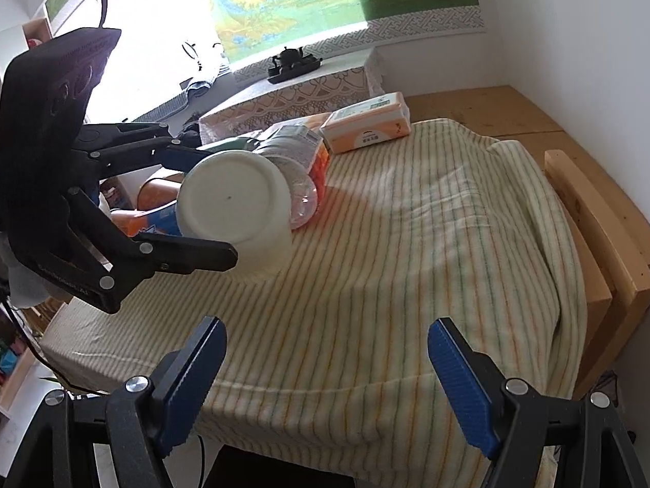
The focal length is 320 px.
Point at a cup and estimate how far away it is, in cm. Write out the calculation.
Location: (235, 208)
Opposite edges: (176, 216), (291, 216)
Size in pixels = 291 - 176 = 115 px
Real size ≈ 6.7 cm
Distance = focal length * real size / size in pixels = 320 * 6.7 / 115 = 18.6 cm
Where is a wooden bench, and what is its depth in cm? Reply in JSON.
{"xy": [595, 239], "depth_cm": 21.4}
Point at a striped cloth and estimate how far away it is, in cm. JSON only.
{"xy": [426, 265], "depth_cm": 21.0}
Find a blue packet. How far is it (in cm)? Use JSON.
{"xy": [154, 224], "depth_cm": 30.0}
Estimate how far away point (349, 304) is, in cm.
21.1
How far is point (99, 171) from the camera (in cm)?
15.6
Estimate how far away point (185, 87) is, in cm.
186.8
